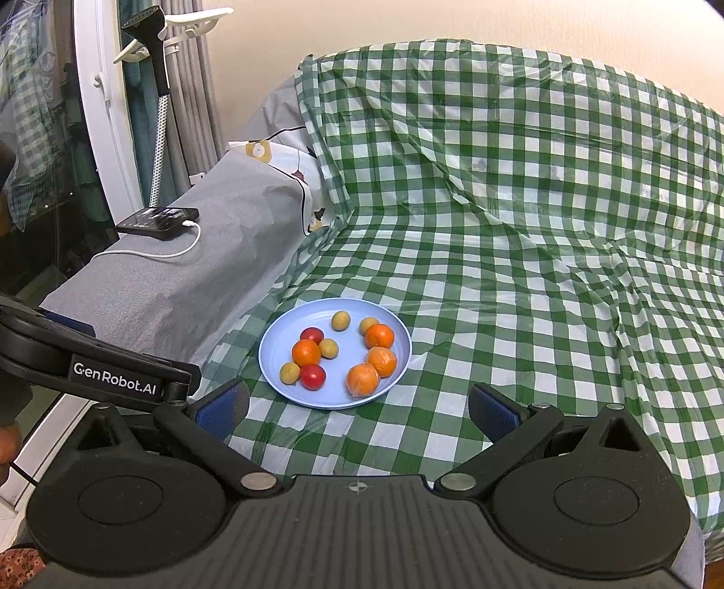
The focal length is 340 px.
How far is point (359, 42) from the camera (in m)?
0.726
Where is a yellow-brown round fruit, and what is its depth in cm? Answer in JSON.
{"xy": [340, 321], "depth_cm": 47.9}
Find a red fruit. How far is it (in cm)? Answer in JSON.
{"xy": [312, 375], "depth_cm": 39.4}
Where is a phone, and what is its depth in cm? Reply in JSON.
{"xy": [154, 221], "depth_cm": 43.8}
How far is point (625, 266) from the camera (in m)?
0.533
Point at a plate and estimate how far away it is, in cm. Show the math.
Location: (275, 348)
Endpoints: (259, 353), (411, 353)
Size in the image = 411 − 259 = 152 px
Real size ≈ 19.5 cm
Depth = focal length × real size / size in the image = 340 × 19.5 / 152 = 43.6 cm
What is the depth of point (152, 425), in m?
0.076
